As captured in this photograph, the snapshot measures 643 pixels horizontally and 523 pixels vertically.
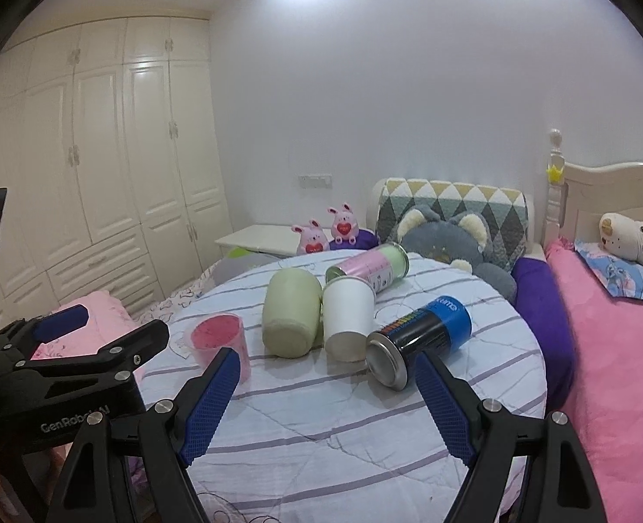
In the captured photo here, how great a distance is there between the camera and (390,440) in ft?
0.614

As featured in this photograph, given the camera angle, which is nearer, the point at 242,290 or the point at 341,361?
the point at 341,361

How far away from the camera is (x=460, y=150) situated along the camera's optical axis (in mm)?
1031

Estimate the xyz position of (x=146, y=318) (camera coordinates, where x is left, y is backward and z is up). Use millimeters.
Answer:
(979, -1239, -300)

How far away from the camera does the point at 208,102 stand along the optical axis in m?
1.799

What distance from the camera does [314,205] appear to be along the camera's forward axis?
1.657 metres

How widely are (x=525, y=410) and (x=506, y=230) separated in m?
0.906

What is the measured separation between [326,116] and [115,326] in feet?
4.758

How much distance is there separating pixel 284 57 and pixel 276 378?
5.879 ft

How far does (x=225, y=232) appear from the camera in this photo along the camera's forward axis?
2.192m

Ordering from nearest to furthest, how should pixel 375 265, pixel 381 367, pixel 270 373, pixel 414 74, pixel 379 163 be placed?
1. pixel 381 367
2. pixel 270 373
3. pixel 375 265
4. pixel 414 74
5. pixel 379 163

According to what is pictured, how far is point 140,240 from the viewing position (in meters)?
1.590

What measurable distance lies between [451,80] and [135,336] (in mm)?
1368

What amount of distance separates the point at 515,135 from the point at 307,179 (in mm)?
1199

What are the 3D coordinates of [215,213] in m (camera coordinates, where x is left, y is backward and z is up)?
(0.885, -2.091, 0.409)

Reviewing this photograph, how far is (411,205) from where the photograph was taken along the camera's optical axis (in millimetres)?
1101

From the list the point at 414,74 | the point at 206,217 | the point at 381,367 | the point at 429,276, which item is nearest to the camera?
the point at 381,367

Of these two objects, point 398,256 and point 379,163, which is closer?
point 398,256

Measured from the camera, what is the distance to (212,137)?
1.917 metres

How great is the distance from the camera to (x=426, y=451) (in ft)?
0.554

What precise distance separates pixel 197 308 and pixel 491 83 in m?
1.357

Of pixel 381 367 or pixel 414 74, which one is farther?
pixel 414 74

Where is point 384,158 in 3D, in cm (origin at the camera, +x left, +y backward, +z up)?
(-32.0, -127.3, 53.2)
